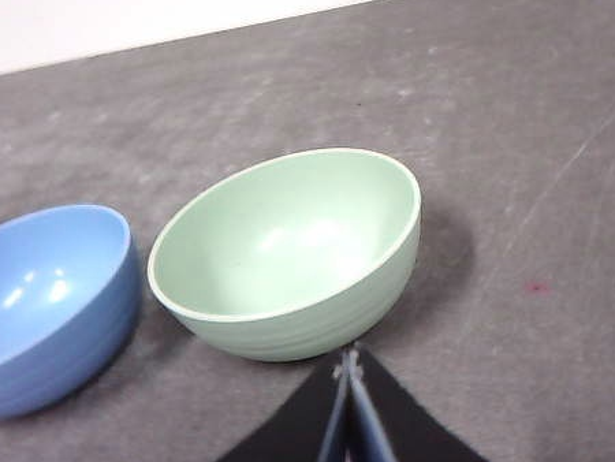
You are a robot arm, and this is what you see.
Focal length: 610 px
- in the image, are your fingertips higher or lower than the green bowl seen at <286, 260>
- lower
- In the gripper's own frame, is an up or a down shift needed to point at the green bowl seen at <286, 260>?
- down
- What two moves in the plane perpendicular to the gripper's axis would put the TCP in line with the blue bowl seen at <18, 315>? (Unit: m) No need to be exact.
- left: 0.20 m and down: 0.10 m
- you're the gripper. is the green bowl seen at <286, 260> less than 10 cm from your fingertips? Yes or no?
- no
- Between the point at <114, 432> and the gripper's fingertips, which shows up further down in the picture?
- the point at <114, 432>
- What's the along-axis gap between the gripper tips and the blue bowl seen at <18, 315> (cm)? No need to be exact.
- 21 cm
